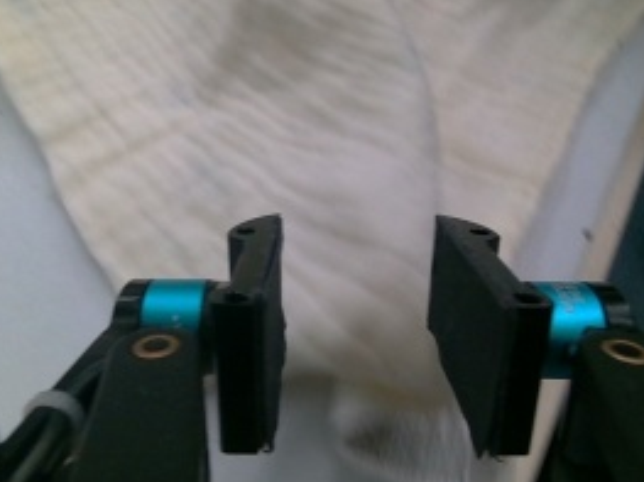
Query: How far away from the viewer does the spot at [297, 250] sit? [meters]
Result: 0.166
Query: If you stretched a string from the spot at [297, 250] straight to the cloth at [314, 99], how long would it be? [meters]
Result: 0.064
Query: Can you tell how far the cloth at [314, 99] is from the camera? [meters]
Result: 0.196
Query: Report the depth value at the spot at [69, 77]. [meters]
Result: 0.203
Query: Work out whether the spot at [520, 42] or the spot at [194, 214] is the more distant one.
Result: spot at [520, 42]
Query: How far apart are the spot at [520, 42] and the spot at [488, 30] in real space, point to point? [meters]
Result: 0.014
Query: I'd like the distance from the camera to the spot at [544, 106]. [meters]
Result: 0.207
